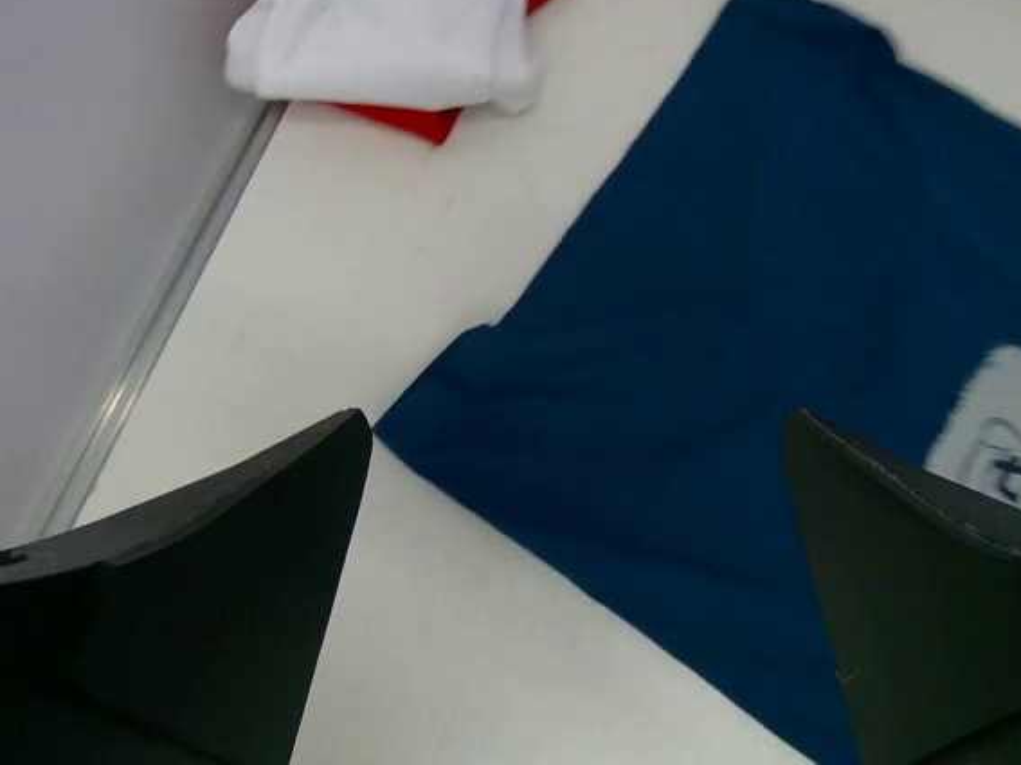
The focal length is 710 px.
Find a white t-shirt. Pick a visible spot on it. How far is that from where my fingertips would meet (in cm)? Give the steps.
Where the fingertips would meet: pixel (553, 420), depth ~ 14.9 cm
White t-shirt: pixel (386, 0), depth ~ 44.7 cm
Ahead = object depth - fingertip depth = 44.7 - 14.9 = 29.8 cm
Right of the fingertips ~ -10.7 cm
Down from the fingertips ~ -23.0 cm
Straight-line distance = sqrt(ahead**2 + right**2 + down**2) = sqrt(29.8**2 + (-10.7)**2 + (-23.0)**2) = 39.1 cm
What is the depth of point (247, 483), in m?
0.10
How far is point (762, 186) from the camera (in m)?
0.46
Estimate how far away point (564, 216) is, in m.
0.47
